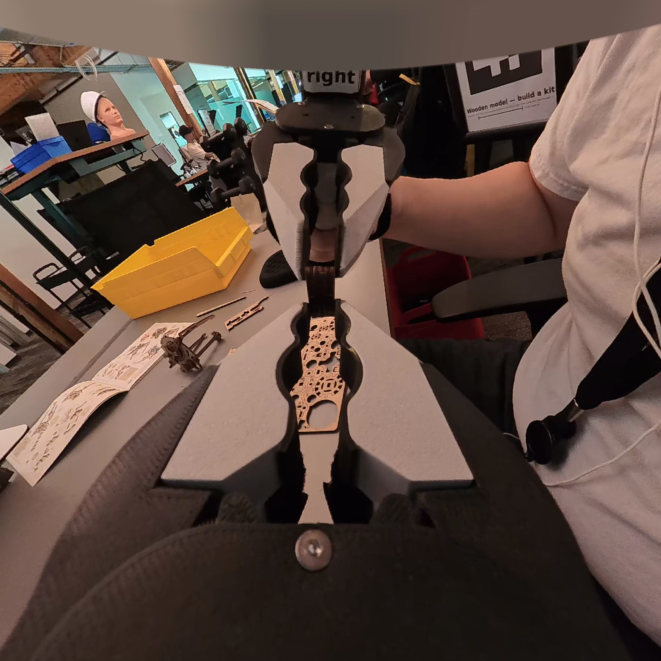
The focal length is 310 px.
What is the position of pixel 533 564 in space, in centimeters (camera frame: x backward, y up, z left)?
(-5.2, -3.9, -3.4)

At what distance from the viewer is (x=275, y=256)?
0.61 meters

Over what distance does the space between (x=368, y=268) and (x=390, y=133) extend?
0.27 m

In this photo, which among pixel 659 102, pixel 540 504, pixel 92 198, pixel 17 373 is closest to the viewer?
pixel 540 504

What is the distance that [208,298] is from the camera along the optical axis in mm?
626

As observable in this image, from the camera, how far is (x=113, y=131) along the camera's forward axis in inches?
98.02

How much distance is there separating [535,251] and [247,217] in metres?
0.85

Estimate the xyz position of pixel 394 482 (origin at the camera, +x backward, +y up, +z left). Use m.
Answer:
(-0.065, -0.032, -0.013)

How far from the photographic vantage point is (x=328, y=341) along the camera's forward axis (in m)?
0.36

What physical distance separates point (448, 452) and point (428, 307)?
98.8 cm

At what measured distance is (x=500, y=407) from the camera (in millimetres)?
363

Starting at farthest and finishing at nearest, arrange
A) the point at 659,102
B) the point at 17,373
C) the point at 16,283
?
the point at 17,373
the point at 16,283
the point at 659,102

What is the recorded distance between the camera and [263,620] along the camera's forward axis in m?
0.04

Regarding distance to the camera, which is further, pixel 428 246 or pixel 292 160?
pixel 428 246

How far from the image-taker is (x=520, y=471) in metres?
0.07

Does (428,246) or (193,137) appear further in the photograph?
(193,137)

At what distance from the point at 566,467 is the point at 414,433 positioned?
0.22 m

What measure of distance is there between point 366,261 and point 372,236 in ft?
0.76

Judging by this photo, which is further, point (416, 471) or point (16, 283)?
point (16, 283)

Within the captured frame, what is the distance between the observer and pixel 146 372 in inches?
19.05

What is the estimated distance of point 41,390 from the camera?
0.60 meters

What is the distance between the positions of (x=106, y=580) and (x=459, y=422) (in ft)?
0.24

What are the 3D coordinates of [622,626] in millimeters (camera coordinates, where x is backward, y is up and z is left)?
(-210, -197, -194)
